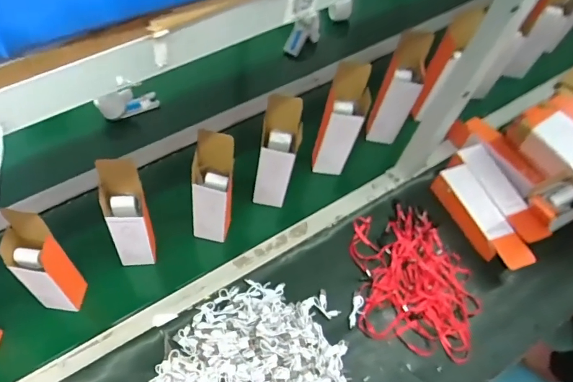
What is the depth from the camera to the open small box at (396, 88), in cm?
92.3
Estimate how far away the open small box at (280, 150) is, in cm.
82.5
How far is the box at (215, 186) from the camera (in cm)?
78.6
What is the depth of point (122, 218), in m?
0.703
